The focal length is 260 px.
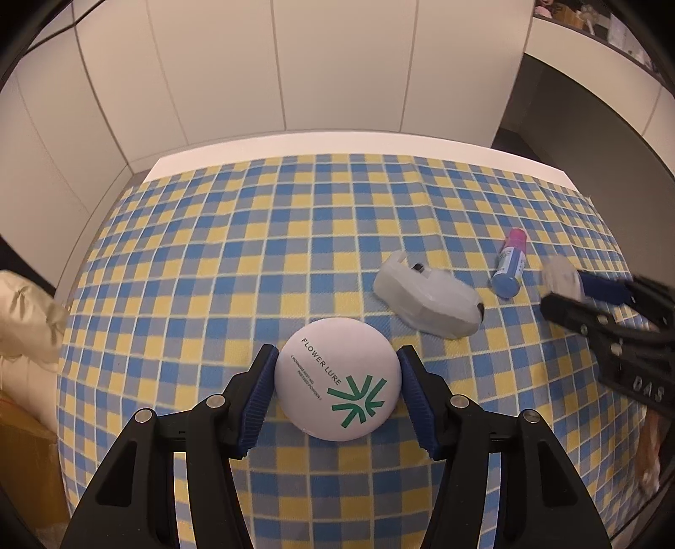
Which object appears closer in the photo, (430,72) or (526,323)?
(526,323)

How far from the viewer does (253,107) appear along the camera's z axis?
79.3 centimetres

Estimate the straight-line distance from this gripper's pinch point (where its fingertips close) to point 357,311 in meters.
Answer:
0.03

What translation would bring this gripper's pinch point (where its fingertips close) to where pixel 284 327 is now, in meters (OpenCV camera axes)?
(-0.027, -0.014, 0.002)

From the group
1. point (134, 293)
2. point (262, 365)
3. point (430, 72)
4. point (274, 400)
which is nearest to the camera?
point (262, 365)

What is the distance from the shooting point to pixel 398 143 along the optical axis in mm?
219

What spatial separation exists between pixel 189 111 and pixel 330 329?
1149mm

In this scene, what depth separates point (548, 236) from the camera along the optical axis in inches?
6.64

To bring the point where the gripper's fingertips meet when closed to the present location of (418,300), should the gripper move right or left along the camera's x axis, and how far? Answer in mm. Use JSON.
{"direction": "right", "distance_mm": 36}

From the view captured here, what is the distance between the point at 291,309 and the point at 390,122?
1.01m

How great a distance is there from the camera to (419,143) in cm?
22.1

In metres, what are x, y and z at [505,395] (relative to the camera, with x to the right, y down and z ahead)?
(0.094, 0.060, 0.113)

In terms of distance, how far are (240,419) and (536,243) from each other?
0.23 m

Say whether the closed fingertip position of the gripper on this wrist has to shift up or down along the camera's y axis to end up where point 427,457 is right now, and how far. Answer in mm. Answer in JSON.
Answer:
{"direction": "down", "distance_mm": 48}

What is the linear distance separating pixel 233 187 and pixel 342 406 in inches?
7.03

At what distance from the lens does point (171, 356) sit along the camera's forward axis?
12.3 centimetres

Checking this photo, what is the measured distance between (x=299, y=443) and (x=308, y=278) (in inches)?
3.50

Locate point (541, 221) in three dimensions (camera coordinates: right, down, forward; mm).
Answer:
(186, -59, 177)

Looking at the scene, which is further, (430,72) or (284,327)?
(430,72)

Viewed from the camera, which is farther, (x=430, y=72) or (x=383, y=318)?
(x=430, y=72)

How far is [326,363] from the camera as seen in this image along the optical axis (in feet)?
0.34

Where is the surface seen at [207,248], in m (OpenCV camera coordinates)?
(-0.086, -0.025, 0.158)

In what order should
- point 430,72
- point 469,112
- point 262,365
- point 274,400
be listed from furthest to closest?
point 469,112, point 430,72, point 274,400, point 262,365

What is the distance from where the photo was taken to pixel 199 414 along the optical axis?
0.207ft

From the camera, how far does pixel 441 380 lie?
0.09 metres

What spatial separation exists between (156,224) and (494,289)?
255 millimetres

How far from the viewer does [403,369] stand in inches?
3.99
